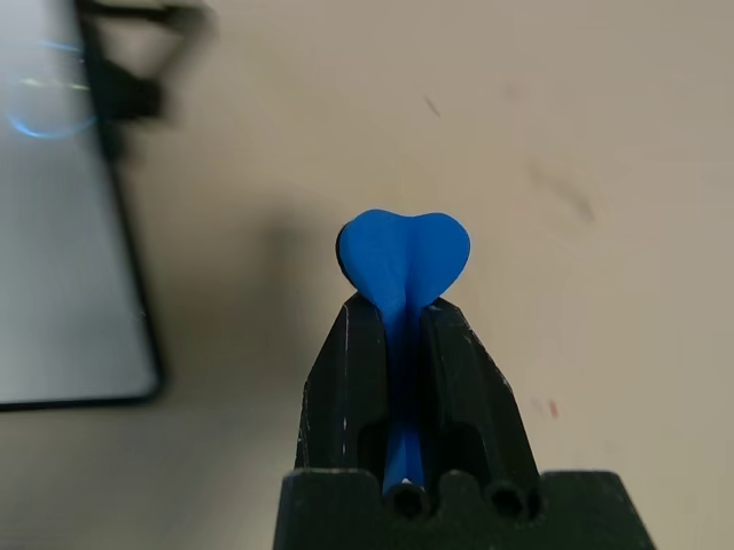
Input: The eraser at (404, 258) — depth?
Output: 114 millimetres.
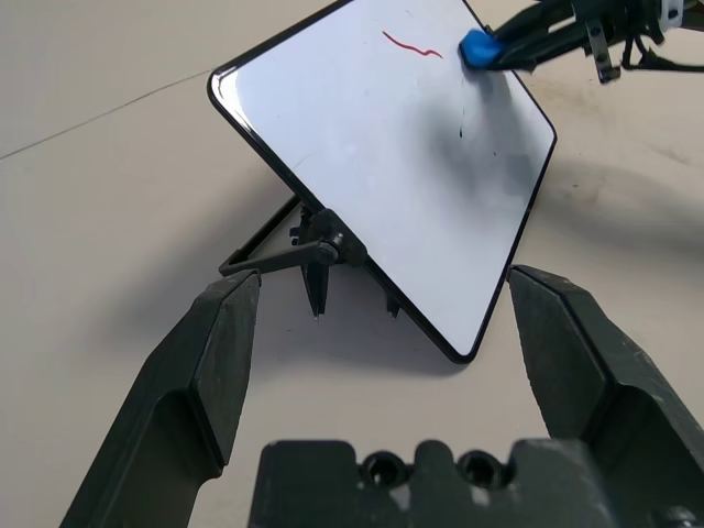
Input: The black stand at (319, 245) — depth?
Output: 211 millimetres.
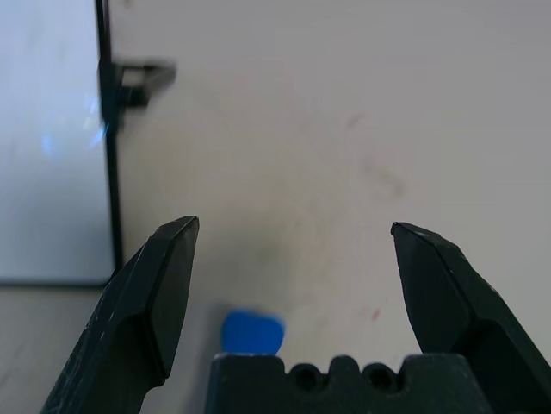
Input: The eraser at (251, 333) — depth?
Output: 186 millimetres.
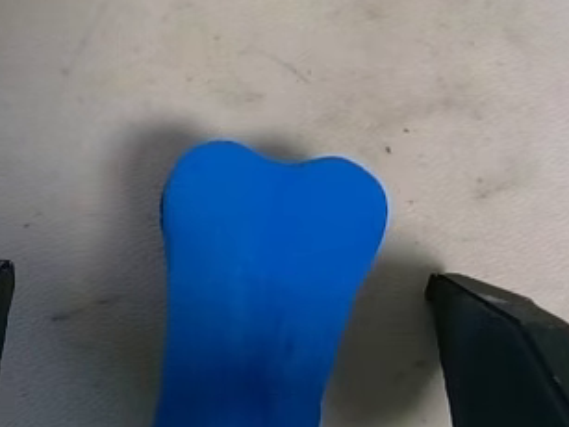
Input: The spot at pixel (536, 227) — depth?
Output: 133 millimetres.
